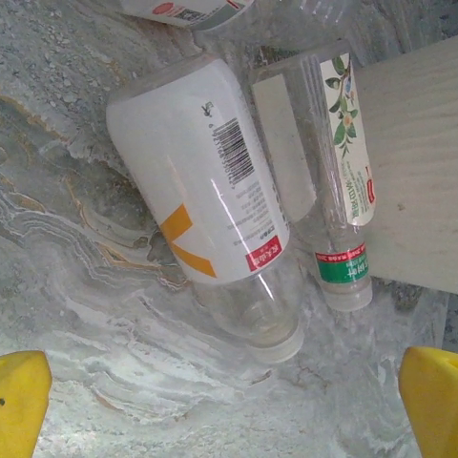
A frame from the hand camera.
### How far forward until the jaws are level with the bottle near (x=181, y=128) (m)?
~0.091 metres

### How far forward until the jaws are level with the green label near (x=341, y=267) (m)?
~0.185 metres

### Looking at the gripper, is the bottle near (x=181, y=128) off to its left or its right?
Left

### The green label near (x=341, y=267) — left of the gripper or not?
No

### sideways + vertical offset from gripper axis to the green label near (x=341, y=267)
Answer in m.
Right 0.094 metres and down 0.082 metres

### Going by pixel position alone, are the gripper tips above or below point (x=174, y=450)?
Above

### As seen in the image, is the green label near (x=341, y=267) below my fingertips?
No

